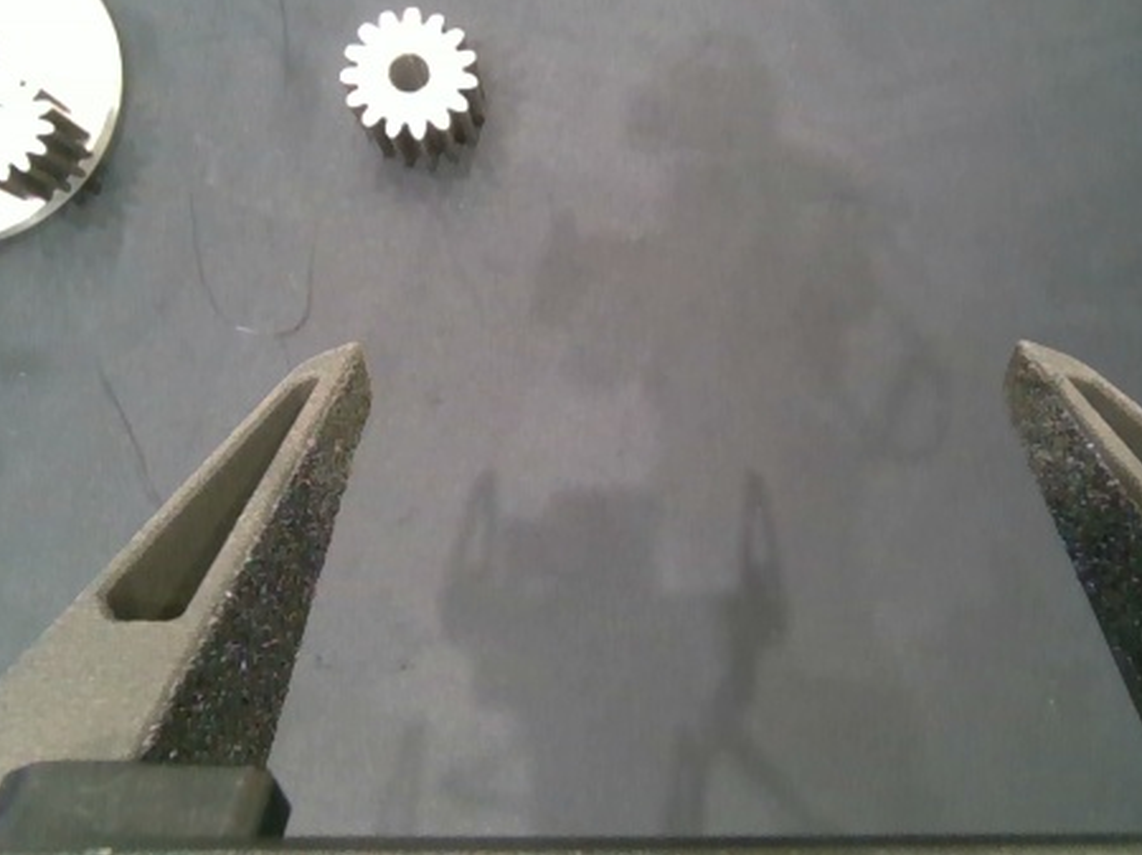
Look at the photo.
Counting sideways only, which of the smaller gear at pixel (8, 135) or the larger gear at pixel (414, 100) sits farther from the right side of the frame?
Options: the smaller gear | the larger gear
the smaller gear
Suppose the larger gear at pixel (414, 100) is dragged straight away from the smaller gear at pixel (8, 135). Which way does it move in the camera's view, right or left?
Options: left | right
right
